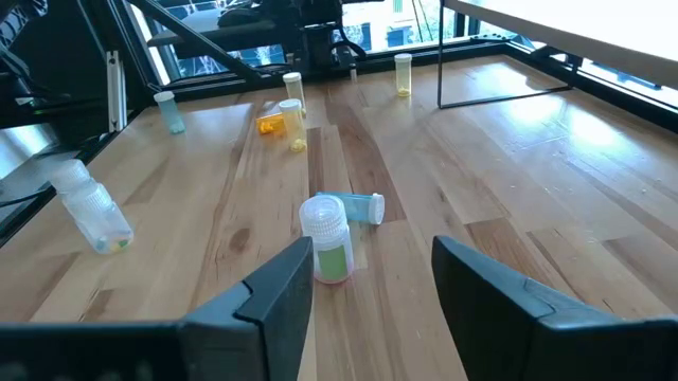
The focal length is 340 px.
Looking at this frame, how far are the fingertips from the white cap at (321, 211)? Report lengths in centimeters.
About 12.6 centimeters from the white cap at (321, 211).
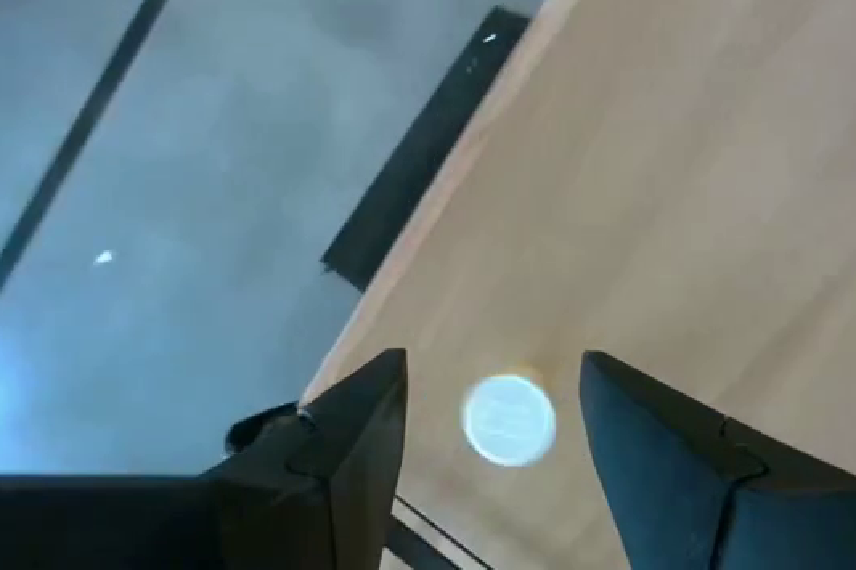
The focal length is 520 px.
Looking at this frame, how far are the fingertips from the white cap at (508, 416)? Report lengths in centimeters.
About 4.8 centimeters from the white cap at (508, 416).
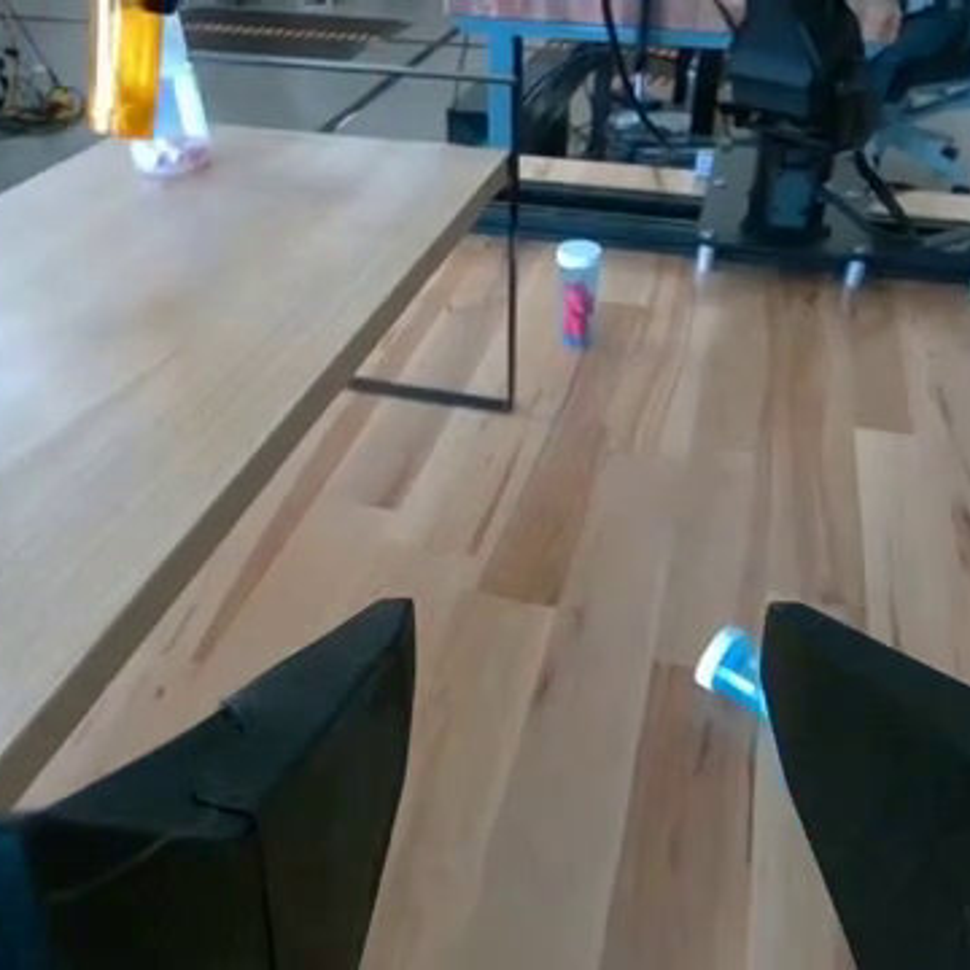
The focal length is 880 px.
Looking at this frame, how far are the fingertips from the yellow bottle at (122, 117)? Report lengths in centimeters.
About 29.3 centimeters from the yellow bottle at (122, 117).
